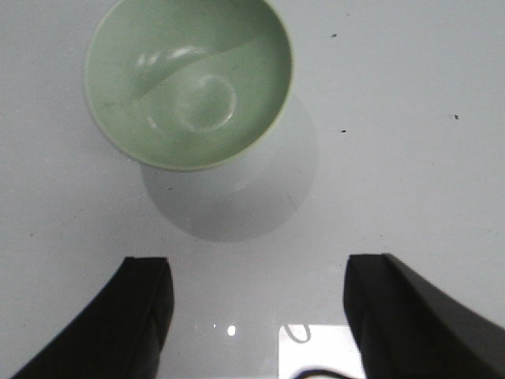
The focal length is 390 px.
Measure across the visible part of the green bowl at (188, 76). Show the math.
True size ≈ 13.2 cm
Edges: (86, 85), (289, 85)
Size in pixels = 289 - 86 = 203 px
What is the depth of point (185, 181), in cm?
30.2
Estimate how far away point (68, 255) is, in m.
0.290
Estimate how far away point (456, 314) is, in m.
0.081
